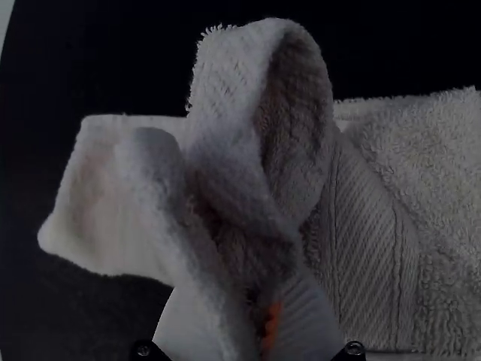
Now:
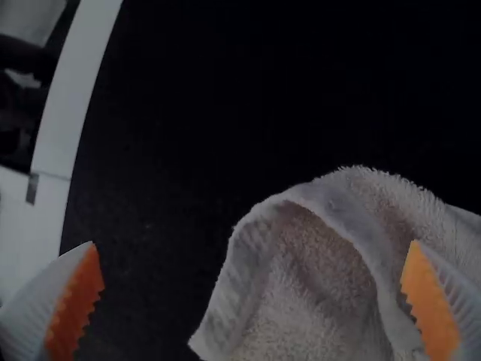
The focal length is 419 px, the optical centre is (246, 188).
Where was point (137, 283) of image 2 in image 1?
[26, 251]
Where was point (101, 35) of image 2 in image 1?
out of view
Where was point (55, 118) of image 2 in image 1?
out of view
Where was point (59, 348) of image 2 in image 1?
on the gripper
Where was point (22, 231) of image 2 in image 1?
out of view
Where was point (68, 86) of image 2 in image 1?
out of view
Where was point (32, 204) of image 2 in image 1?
out of view
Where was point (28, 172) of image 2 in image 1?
out of view
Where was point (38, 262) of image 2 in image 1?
out of view
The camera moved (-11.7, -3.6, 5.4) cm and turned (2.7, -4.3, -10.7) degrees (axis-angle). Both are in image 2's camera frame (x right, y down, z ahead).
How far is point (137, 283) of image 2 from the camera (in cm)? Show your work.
In image 1: (26, 251)
Lens distortion: too large to triangulate
Depth ~ 32.6 cm
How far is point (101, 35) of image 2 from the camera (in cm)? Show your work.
In image 1: out of view, so can't triangulate
Depth ~ 47.2 cm
